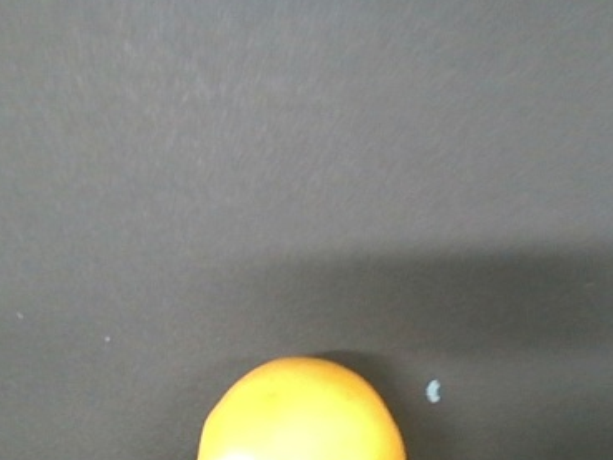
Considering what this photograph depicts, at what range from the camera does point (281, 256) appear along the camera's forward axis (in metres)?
0.189

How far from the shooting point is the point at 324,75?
7.24 inches

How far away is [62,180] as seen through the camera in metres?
0.193

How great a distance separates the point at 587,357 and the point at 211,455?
0.364 ft

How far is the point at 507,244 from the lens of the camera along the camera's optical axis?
18.2 cm

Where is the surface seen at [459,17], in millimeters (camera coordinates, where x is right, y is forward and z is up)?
(42, 179, 57)

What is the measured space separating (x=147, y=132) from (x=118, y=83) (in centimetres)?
1.5

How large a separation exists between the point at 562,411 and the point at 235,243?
10.9 centimetres

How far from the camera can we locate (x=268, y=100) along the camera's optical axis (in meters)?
0.186

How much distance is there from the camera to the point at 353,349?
0.189 m

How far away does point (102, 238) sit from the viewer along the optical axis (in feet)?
0.634

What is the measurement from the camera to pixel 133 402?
196 mm

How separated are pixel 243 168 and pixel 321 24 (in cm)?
4.5

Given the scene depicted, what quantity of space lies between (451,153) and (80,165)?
0.349 ft

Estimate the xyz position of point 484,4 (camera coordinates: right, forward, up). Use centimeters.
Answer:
(4.8, 17.9, 6.1)

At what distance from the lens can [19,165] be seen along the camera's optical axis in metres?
0.194

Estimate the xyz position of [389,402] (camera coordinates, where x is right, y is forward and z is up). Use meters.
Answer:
(0.025, 0.189, -0.052)

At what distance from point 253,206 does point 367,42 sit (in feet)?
0.182
